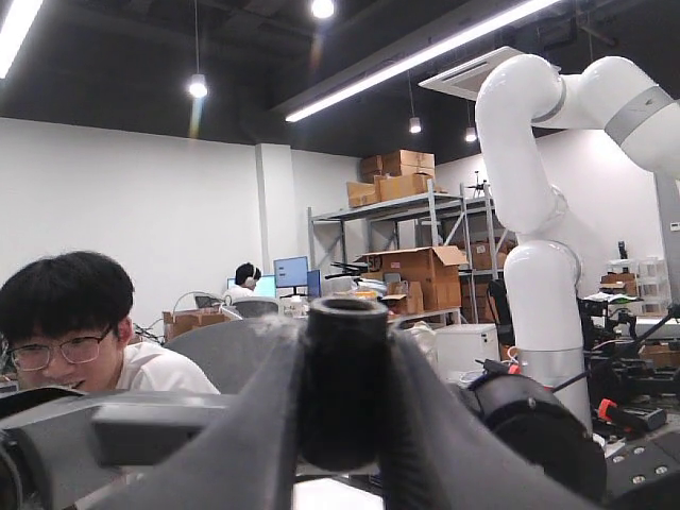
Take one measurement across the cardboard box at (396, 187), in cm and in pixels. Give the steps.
Physical span: about 41.9 cm
Opposite edges: (380, 190), (426, 182)
Span in the image = sqrt((426 - 380)^2 + (190 - 182)^2) = 47 px
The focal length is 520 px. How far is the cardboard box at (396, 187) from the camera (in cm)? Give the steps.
Depth = focal length * physical span / span in the image = 520 * 41.9 / 47 = 463.6 cm
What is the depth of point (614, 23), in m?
4.225
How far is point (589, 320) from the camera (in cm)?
123.9
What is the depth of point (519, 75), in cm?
75.7
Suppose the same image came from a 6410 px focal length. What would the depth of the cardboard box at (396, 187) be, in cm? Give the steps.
Depth = focal length * physical span / span in the image = 6410 * 41.9 / 47 = 5714.4 cm
